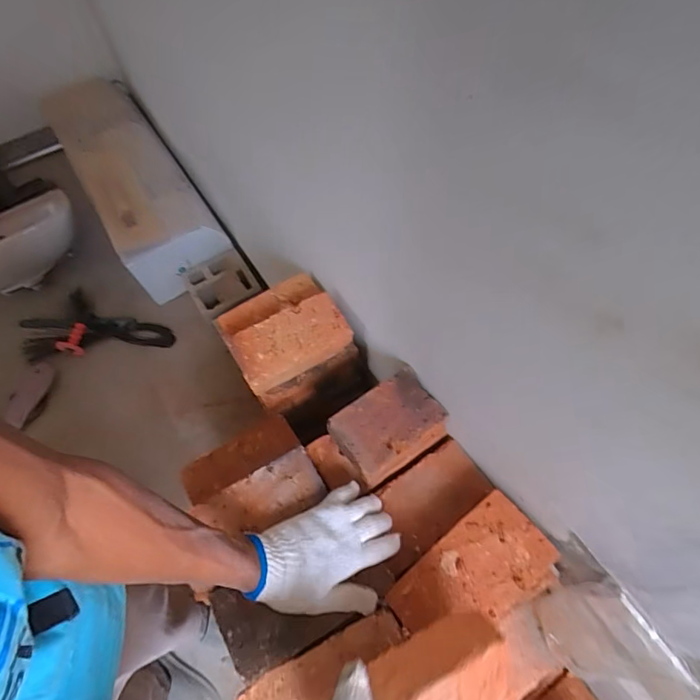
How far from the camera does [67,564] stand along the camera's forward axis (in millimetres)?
309

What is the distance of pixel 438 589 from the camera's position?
499 mm

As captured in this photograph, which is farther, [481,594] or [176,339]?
[176,339]

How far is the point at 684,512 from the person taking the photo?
313mm

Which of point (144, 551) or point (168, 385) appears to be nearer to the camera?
point (144, 551)

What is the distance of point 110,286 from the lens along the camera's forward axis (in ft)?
4.731

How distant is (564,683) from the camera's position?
0.690 metres

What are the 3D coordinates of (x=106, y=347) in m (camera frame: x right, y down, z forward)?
(-0.769, -0.008, 1.379)

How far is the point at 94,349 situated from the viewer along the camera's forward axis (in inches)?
53.72

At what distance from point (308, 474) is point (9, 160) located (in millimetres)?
1822

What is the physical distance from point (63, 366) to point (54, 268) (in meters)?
0.346

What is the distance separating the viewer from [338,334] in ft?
2.388

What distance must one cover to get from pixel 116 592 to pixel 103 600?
0.030 metres

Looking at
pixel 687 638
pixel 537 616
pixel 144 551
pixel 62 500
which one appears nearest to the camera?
pixel 62 500

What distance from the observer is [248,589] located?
452mm

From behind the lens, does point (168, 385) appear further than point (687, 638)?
Yes

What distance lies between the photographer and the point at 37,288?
4.711ft

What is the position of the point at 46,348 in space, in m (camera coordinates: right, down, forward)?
(-0.941, -0.006, 1.354)

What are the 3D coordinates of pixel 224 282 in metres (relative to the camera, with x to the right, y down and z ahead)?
(-0.401, -0.214, 1.394)

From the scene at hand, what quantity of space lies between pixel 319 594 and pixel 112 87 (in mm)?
1872

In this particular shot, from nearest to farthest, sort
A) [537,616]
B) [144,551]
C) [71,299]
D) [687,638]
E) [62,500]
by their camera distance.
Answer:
[62,500], [144,551], [687,638], [537,616], [71,299]

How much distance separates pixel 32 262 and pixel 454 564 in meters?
1.581

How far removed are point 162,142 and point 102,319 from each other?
702mm
